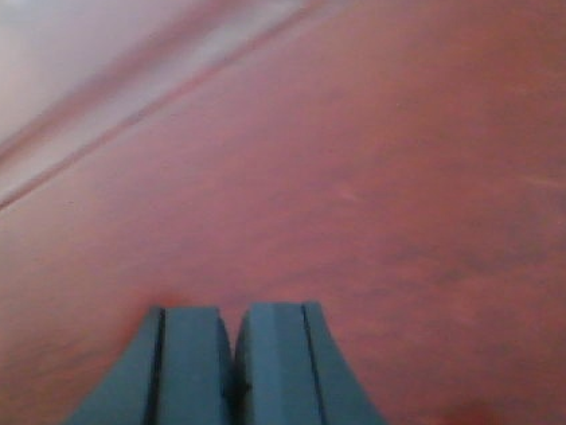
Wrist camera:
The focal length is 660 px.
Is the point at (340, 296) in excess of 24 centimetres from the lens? no
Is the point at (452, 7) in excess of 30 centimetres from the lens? no
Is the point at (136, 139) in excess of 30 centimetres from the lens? no
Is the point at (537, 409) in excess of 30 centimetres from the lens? no
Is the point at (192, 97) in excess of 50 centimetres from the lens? no
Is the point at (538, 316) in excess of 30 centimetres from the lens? no
